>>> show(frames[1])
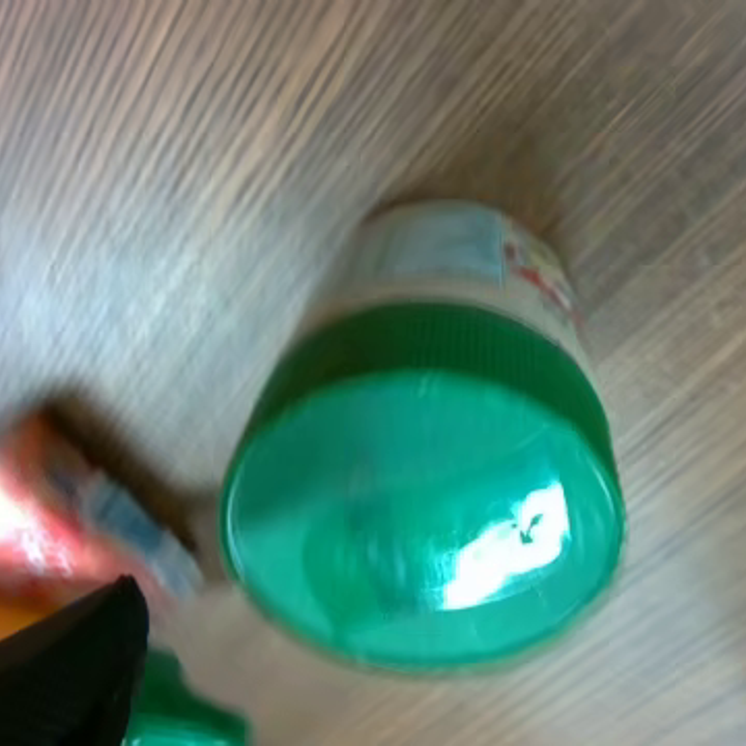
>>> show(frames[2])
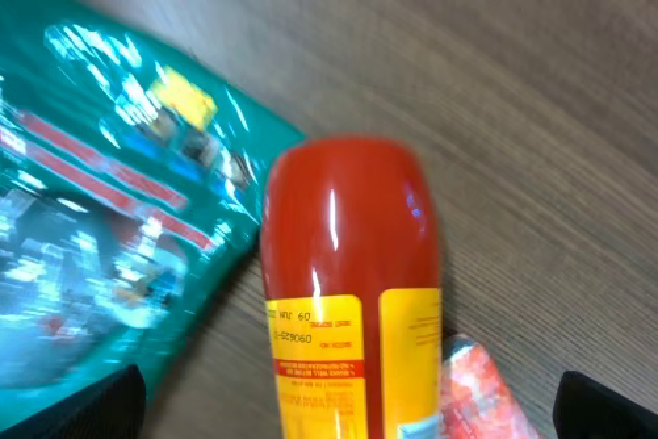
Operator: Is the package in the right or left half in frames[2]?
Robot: left
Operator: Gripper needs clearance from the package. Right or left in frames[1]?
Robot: right
